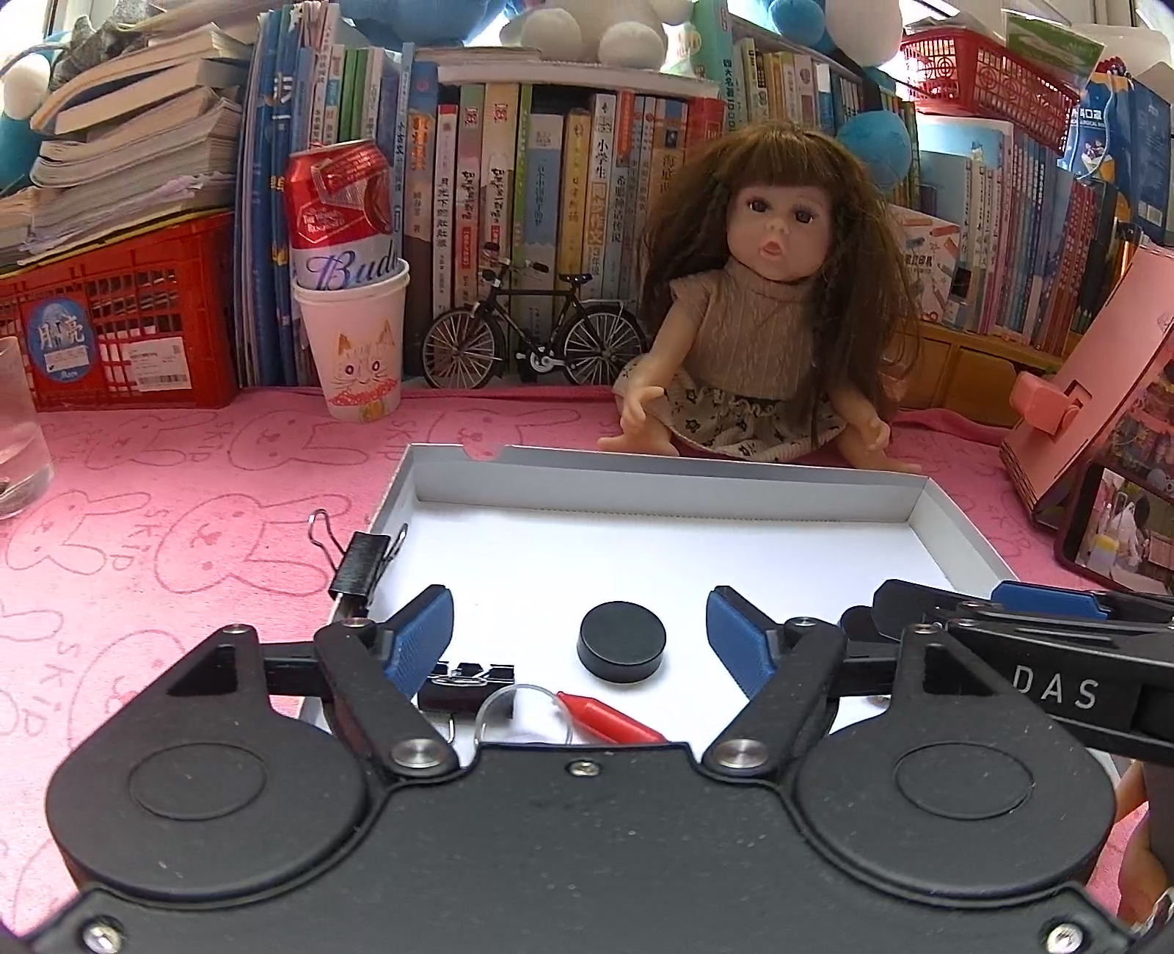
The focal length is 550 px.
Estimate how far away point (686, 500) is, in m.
0.281
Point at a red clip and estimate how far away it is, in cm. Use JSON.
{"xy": [613, 718], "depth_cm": 16.7}
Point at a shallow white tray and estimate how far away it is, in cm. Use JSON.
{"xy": [962, 540], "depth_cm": 24.9}
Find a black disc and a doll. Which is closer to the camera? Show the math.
Black disc: at (622, 641), depth ≈ 19.6 cm
Doll: at (756, 309), depth ≈ 32.6 cm
Comparison: 19.6 < 32.6
Closer to the camera: black disc
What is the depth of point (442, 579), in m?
0.229
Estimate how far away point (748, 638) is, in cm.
11.0
